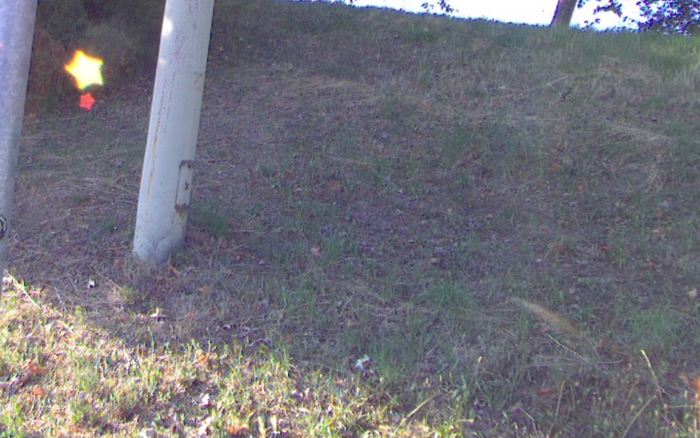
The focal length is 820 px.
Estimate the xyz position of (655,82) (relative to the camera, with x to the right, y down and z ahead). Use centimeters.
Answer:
(340, -151, 999)

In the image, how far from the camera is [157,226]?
5.47 meters

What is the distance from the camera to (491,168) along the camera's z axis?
769 centimetres

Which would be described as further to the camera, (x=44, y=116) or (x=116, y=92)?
(x=116, y=92)

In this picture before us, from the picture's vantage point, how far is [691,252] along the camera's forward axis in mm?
6369

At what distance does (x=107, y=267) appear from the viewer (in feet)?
18.1

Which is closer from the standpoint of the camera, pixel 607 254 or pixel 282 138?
pixel 607 254

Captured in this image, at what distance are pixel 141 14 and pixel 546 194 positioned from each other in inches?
218

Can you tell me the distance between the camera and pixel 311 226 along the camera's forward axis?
6.32m

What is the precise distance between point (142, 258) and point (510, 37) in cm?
744

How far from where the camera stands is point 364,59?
11.3 m

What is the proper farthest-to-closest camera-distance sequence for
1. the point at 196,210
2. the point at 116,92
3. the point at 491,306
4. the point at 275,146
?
the point at 116,92 > the point at 275,146 > the point at 196,210 > the point at 491,306

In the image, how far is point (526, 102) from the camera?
9.64 meters

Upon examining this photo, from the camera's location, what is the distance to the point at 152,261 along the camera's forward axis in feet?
17.9

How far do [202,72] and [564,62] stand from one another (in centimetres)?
636

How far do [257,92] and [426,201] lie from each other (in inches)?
140

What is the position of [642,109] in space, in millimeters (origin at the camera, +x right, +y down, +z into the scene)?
(3084, -1146, 9454)

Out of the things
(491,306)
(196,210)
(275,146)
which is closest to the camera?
(491,306)

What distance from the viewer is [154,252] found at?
5504 millimetres

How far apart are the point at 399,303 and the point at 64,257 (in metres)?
2.33

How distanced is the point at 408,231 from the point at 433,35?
5.90 m

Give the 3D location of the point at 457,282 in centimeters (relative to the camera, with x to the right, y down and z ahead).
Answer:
(69, 40, 573)

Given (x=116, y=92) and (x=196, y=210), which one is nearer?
(x=196, y=210)
